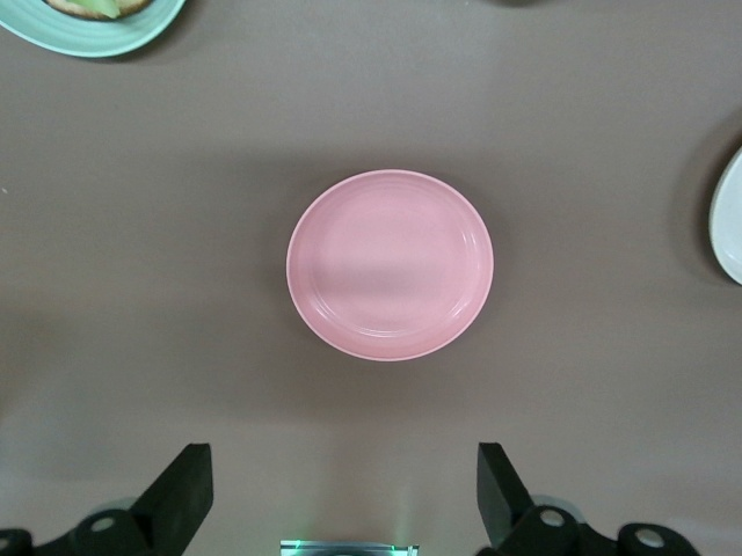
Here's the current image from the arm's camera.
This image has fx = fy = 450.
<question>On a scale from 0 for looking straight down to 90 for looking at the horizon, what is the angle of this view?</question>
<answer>Roughly 23 deg</answer>
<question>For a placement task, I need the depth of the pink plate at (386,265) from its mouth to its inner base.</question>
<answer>Roughly 1.9 centimeters</answer>
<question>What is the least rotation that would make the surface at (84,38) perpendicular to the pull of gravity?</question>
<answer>Roughly 21 deg</answer>
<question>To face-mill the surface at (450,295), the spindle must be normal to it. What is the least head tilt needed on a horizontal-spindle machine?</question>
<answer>Roughly 70 deg</answer>
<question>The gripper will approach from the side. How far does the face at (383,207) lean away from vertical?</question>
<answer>Roughly 87 deg</answer>
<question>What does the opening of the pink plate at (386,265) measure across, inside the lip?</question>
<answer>Roughly 18.6 centimeters</answer>
